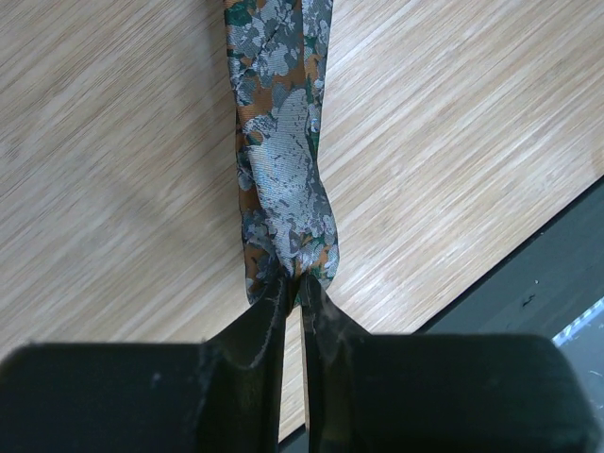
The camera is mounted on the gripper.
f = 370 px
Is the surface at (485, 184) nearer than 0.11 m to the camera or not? No.
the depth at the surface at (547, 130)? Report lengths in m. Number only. 0.204
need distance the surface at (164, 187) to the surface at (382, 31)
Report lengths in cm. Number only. 10.8
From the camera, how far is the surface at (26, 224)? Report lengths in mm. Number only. 136
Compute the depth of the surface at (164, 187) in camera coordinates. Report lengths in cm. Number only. 14.8
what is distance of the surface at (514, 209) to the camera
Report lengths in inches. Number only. 8.8
